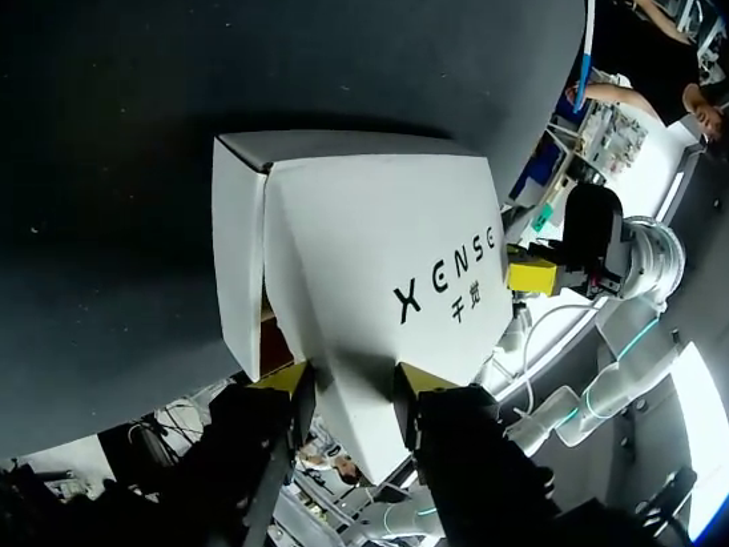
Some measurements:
distance camera the printed lid located at <381, 244>
Round it.
Answer:
It's 0.12 meters away.
Are the camera and the point at <558, 337> separated by more than 8.5 meters? (yes/no)
Answer:
no
How far is the point at <558, 337> to the printed lid located at <381, 244>? Round it.
Answer:
5.18 meters
How much distance lies between the point at <466, 269> and the point at <382, 264>, point to point? Round it.
Answer:
Approximately 0.08 meters.
State how much farther from the camera the point at <447, 330> is than the point at <382, 264>. Round it.
Answer:
0.04 meters farther.
How far away does the point at <170, 252> sit from the point where this was shot? Round it.
Answer:
0.11 meters from the camera.
Report the depth difference of the point at <466, 269> with respect to the point at <381, 370>. Round it.
Answer:
Something like 0.05 meters.
